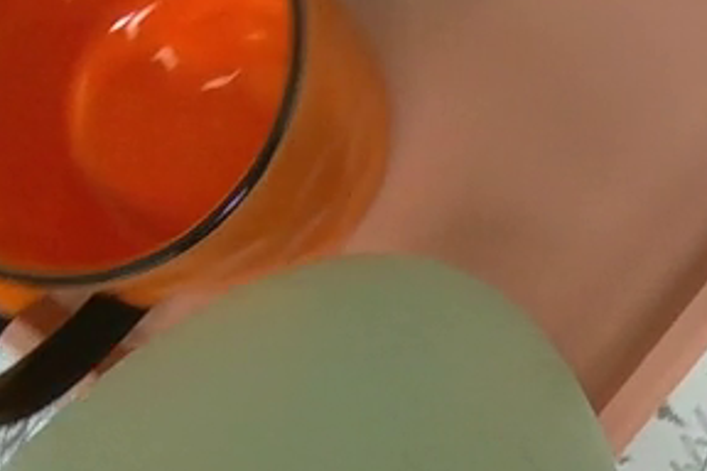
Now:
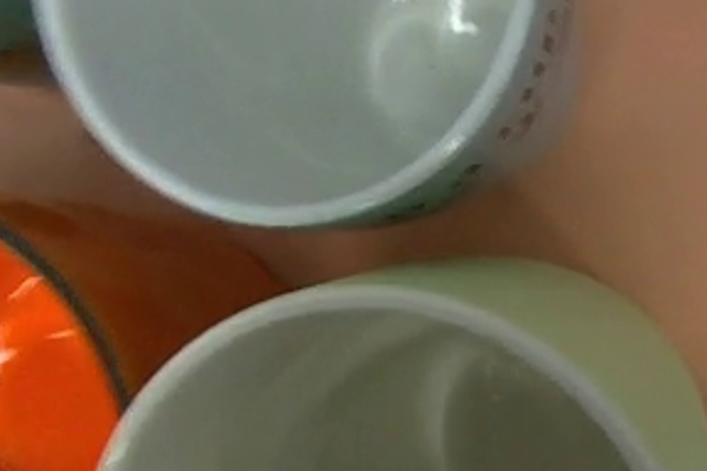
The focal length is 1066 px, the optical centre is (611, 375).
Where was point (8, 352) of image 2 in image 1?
[99, 64]
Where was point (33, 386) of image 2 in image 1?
[116, 98]
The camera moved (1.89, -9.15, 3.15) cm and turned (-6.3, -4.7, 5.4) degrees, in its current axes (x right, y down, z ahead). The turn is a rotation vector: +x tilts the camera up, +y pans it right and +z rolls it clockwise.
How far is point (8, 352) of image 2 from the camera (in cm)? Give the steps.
Same point in image 1: (99, 64)
Lens distortion: small
Without the rotation = (99, 64) rotated by (6.3, 4.7, -5.4) degrees = (155, -7)
Disparity in y = -7 - 352 = -359 px
Pixels from centre = -7 - 375 = -382 px
Depth = (focal length * move down - pixels from centre * move ahead) / disparity = (1066 * (-9.15) - (-382) * 3.15) / (-359) = (-9753.9 - (-1203.3)) / (-359) = -8550.6 / (-359) = 23.8 cm
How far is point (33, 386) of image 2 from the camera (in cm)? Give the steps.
Same point in image 1: (116, 98)
Lens distortion: small
Without the rotation = (116, 98) rotated by (6.3, 4.7, -5.4) degrees = (176, 26)
Disparity in y = 26 - 386 = -360 px
Pixels from centre = 26 - 375 = -349 px
Depth = (focal length * move down - pixels from centre * move ahead) / disparity = (1066 * (-9.15) - (-349) * 3.15) / (-360) = (-9753.9 - (-1099.35)) / (-360) = -8654.55 / (-360) = 24.0 cm
